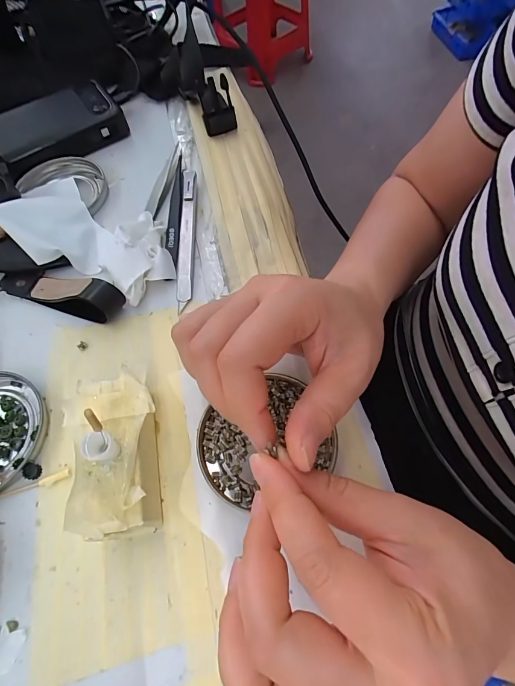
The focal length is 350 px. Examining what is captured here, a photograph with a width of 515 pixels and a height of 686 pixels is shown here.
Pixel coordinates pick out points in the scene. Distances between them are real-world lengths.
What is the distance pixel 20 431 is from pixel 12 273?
0.122 metres

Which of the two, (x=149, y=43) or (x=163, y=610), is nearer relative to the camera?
(x=163, y=610)

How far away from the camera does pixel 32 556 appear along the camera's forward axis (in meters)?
0.192

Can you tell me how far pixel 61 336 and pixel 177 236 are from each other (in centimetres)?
11.5

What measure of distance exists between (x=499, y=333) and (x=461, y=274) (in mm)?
42

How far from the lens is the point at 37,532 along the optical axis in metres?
0.197

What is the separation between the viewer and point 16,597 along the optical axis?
184 mm

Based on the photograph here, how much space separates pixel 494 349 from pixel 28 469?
28.0 cm

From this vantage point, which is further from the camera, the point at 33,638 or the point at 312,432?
the point at 33,638

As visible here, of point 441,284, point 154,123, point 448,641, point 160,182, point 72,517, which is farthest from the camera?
point 154,123

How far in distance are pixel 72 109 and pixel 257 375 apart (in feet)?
1.128

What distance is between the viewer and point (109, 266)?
9.94 inches

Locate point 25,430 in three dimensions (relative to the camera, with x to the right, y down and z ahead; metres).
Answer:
(-0.148, 0.056, 0.223)

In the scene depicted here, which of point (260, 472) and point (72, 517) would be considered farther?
point (72, 517)

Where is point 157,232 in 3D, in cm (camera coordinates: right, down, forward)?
(-7.9, -8.6, 27.4)

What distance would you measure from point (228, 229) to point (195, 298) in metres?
0.067

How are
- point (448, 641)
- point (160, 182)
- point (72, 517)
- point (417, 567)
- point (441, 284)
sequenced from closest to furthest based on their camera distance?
point (448, 641) < point (417, 567) < point (72, 517) < point (441, 284) < point (160, 182)

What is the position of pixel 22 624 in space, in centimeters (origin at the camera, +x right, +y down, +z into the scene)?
(-12.0, 14.4, 17.8)

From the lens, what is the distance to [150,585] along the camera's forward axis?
183 millimetres

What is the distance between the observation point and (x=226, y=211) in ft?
0.951

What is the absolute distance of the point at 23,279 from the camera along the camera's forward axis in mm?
267

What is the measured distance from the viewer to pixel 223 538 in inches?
7.48

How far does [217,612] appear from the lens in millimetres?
177
